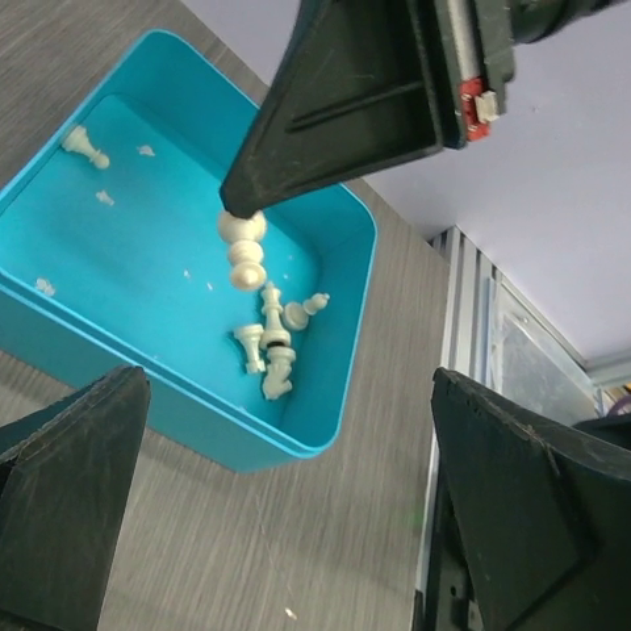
Prompt: Toward the off-white pawn at column 242, row 235: must the blue tray at column 82, row 283 shift left or right in the frame?
Response: right

Prompt: do the fingertips undershoot the off-white pawn at column 242, row 235 when the gripper goes 0.04 meters forward? Write 1 for yes and 0 for no.
Response: 1

